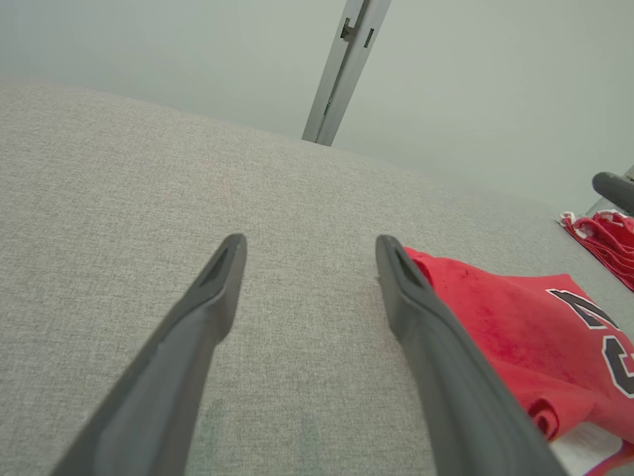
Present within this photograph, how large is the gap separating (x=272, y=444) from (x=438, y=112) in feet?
2.564

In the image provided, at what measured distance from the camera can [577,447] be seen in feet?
0.672

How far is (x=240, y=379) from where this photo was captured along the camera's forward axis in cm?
16.9

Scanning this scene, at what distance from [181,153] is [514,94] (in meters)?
0.803

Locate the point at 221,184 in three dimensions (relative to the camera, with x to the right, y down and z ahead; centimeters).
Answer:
(-8.4, -4.8, 27.8)

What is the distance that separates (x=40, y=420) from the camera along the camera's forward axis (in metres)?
0.127

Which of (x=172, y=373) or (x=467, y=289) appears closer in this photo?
(x=172, y=373)

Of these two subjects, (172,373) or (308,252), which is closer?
(172,373)

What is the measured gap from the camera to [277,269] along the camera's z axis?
22.9 cm

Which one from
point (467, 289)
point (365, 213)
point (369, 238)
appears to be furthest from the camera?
point (365, 213)

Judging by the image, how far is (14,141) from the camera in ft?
0.767

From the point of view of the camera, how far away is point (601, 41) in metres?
0.713

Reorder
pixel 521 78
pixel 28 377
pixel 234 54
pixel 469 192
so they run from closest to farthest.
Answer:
pixel 28 377 < pixel 469 192 < pixel 234 54 < pixel 521 78

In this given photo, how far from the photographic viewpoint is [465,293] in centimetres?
22.3

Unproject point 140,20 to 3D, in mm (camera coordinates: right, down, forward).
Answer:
(-309, -381, 525)

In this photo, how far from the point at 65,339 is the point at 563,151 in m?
1.150

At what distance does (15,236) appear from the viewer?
17.7 cm

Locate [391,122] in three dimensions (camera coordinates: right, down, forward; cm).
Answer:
(17.4, -27.0, 74.9)

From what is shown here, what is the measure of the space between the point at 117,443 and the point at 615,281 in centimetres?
55.8

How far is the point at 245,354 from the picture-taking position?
17.9cm

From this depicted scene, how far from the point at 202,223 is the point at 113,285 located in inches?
2.97

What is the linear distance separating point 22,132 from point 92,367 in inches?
8.91

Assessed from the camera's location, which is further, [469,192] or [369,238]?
[469,192]
